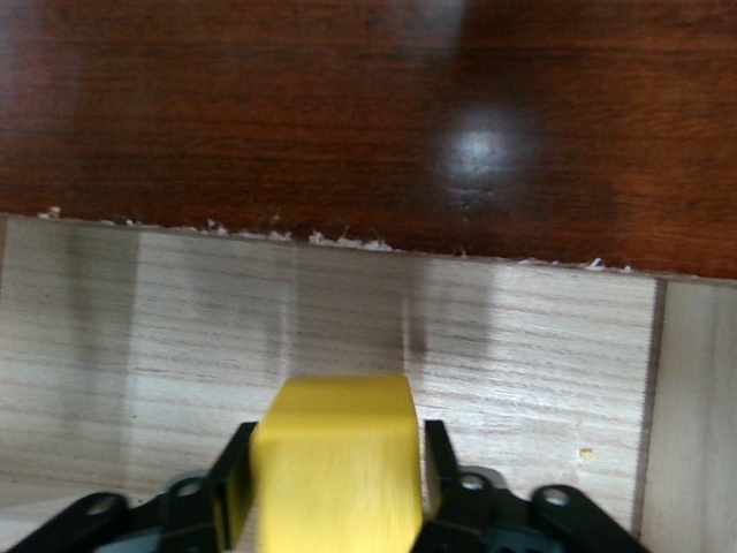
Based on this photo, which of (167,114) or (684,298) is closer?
(167,114)

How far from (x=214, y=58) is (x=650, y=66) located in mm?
108

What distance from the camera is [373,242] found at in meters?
0.107

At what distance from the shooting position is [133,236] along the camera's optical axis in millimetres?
204

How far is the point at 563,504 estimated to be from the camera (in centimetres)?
10.1

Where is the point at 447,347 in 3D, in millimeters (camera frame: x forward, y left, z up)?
(193, -33, -30)

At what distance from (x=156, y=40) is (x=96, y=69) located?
0.058ft

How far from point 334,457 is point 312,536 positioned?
22mm

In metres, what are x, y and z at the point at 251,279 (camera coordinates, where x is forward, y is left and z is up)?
(0.200, 0.054, 0.000)

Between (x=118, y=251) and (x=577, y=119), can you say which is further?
(x=118, y=251)

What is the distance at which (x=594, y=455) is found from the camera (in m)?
0.187

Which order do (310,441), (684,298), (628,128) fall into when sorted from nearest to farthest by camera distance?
(628,128) < (310,441) < (684,298)

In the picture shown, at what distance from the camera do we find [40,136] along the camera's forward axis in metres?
0.116

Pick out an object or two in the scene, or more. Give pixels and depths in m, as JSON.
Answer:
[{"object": "yellow block", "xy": [334, 461], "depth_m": 0.131}, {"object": "pale drawer floor", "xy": [346, 311], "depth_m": 0.197}]

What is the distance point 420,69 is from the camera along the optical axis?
0.360 ft

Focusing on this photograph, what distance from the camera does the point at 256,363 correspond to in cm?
19.8

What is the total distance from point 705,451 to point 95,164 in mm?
217

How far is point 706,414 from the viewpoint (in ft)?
0.523
